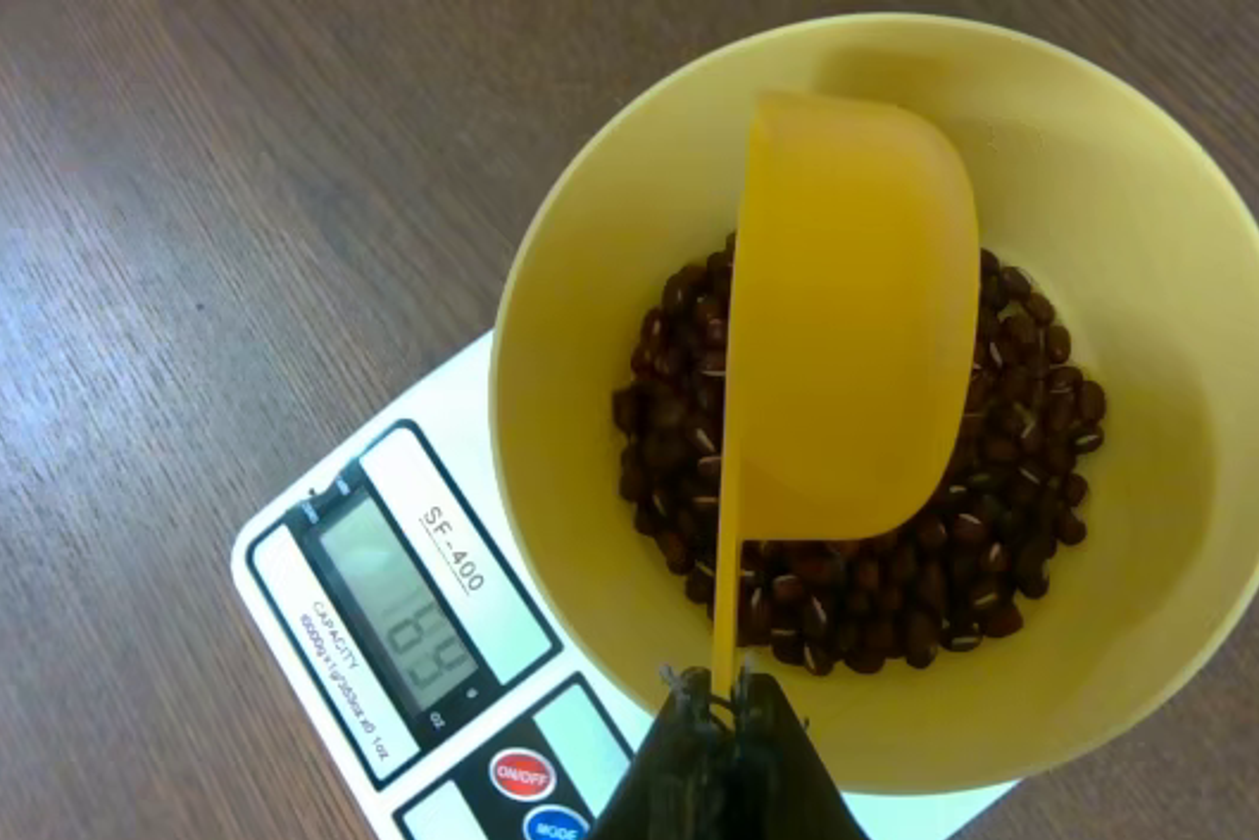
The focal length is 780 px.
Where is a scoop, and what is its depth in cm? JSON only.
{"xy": [853, 301], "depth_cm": 10.3}
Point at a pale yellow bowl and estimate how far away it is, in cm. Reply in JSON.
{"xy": [1112, 212], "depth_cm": 13.0}
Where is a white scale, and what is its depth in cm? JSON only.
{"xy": [477, 726], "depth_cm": 17.3}
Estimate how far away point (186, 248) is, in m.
0.226
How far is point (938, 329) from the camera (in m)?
0.105
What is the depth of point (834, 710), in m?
0.128
